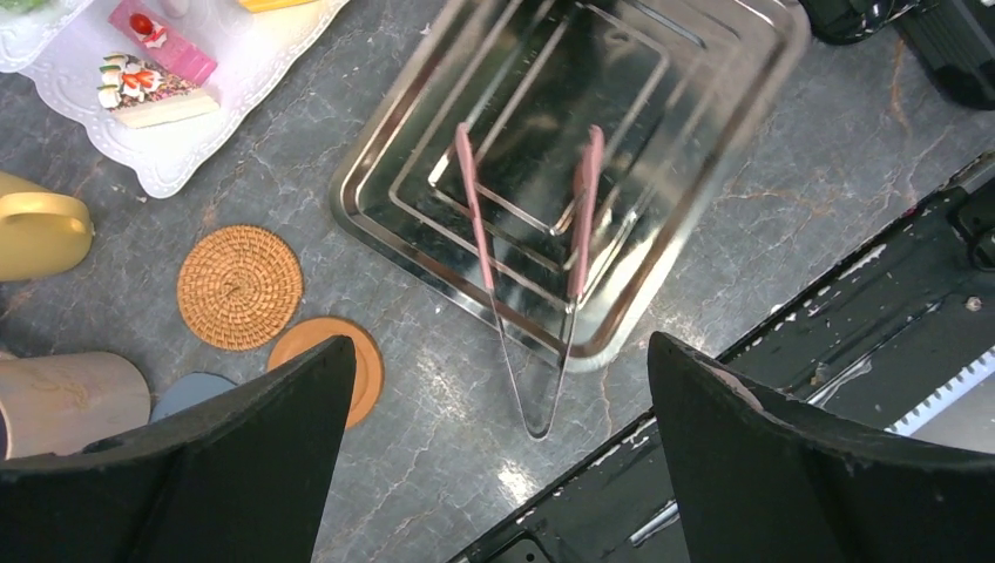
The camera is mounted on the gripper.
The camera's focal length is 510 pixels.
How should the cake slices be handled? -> Grip them lightly from the sides so they don't get squashed or tipped over.
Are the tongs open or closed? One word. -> Open
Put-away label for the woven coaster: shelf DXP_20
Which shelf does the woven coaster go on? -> Shelf DXP_20
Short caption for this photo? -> Pink-handled tongs on a metal tray
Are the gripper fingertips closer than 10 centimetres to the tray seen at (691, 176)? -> nope
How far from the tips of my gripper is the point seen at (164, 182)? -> 36.4 centimetres
